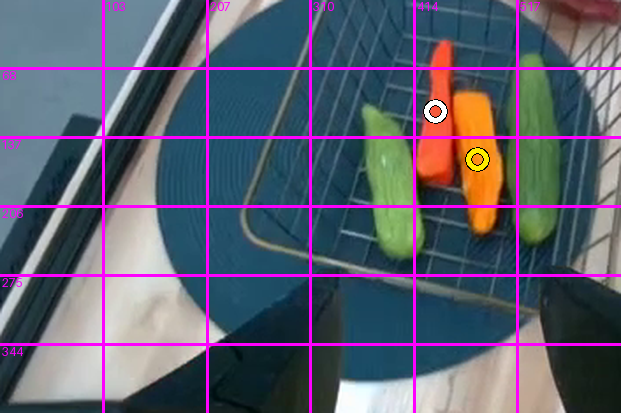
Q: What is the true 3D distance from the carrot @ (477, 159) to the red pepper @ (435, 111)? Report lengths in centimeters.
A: ~5.5 cm
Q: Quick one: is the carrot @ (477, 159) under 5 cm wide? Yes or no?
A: yes
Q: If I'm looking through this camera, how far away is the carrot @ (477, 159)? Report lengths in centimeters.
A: ~45.3 cm
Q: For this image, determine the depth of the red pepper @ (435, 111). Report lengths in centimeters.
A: ~47.1 cm
